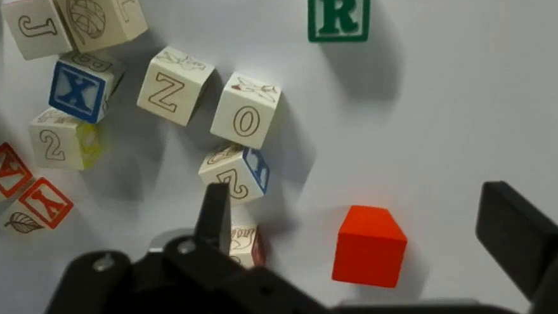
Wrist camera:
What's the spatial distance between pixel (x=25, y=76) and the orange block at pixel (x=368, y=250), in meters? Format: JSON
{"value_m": 0.24}
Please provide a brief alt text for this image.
Alphabet blocks and a bright red-orange block seen from above beside a black gripper.
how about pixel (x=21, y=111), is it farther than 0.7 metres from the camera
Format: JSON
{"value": false}
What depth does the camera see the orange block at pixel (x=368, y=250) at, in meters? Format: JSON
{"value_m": 0.28}
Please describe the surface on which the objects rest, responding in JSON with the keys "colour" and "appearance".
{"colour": "white or pale grey", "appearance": "plain and smooth"}
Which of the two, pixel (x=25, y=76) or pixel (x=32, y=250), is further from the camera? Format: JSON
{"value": "pixel (x=32, y=250)"}
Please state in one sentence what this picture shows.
The picture shows a number of letter and number blocks and a plain red-orange block scattered on a pale surface, with dark gripper parts visible at the lower and right edges.
